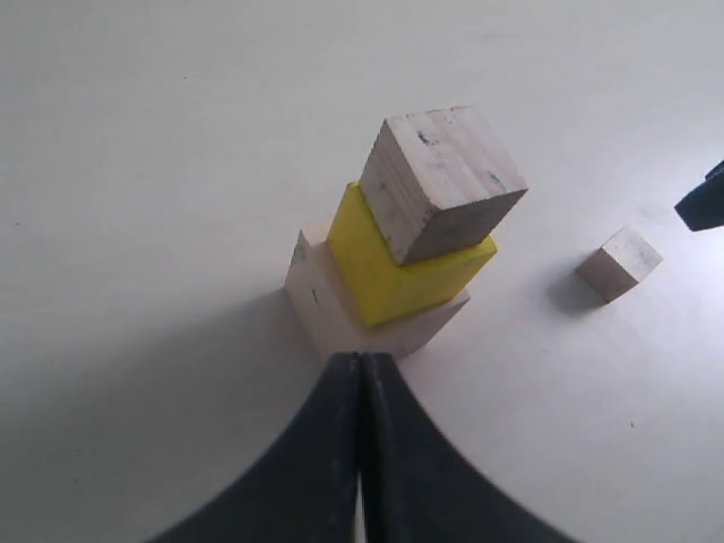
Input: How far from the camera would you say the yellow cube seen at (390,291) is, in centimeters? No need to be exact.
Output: approximately 27 cm
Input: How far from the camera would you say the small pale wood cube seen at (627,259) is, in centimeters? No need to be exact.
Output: approximately 44 cm
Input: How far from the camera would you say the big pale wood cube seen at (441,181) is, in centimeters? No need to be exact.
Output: approximately 23 cm
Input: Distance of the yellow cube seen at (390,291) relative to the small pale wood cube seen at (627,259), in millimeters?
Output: approximately 258 mm
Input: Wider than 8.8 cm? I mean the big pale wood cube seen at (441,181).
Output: nope
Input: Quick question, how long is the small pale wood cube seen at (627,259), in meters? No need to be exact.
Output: approximately 0.05 m
